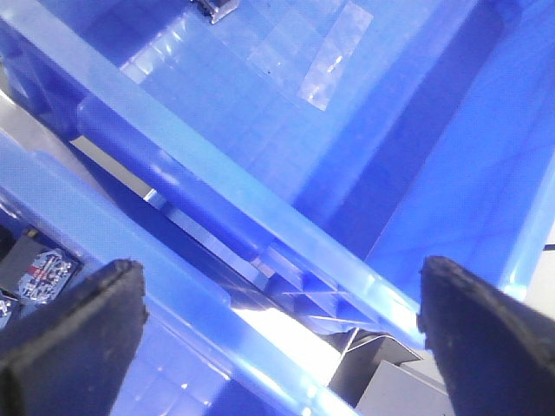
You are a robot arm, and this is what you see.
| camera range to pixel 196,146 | 17.2 cm |
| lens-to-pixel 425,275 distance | 10.2 cm |
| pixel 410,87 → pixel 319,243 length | 28.6 cm |
